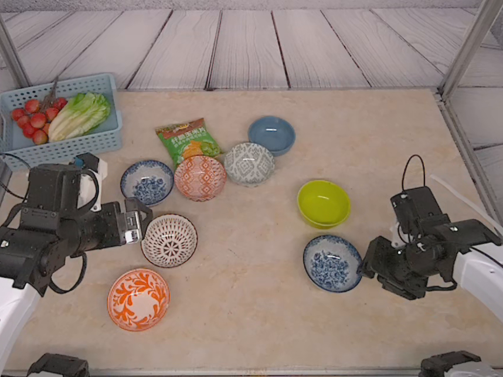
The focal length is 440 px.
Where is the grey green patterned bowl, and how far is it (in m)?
(249, 163), 1.063 m
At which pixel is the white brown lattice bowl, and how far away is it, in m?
(169, 241), 0.930 m
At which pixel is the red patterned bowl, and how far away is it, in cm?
(198, 177), 103.7 cm
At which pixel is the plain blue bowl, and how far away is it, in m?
(276, 134), 1.102 m
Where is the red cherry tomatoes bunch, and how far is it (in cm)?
(34, 119), 111.7 cm
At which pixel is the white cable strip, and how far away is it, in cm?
(472, 206), 99.2 cm
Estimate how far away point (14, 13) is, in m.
1.088
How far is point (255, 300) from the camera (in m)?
0.868
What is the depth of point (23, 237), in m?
0.510
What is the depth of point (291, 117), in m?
1.177
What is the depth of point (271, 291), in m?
0.881
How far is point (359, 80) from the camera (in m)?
1.254
